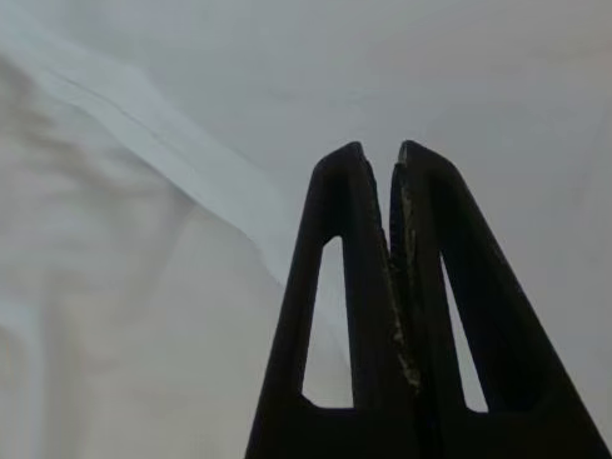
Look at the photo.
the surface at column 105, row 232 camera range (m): 0.360
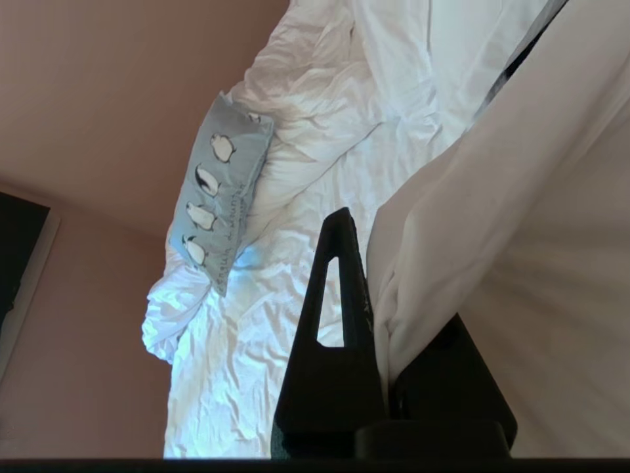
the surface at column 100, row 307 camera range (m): 2.548
